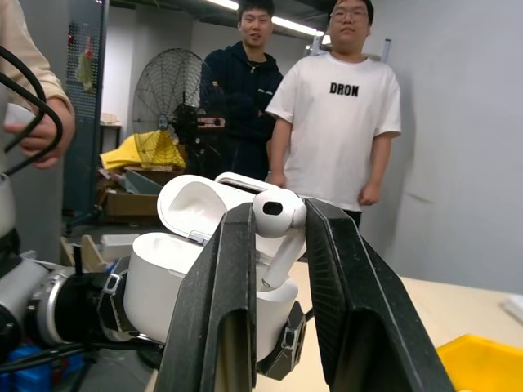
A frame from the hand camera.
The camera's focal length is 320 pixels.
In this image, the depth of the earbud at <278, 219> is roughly 10 centimeters.
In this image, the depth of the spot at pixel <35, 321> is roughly 25 centimeters.
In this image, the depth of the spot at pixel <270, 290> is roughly 13 centimeters.
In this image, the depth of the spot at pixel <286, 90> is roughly 139 centimeters.
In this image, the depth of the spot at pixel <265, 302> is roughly 13 centimeters.
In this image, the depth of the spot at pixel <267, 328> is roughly 13 centimeters.
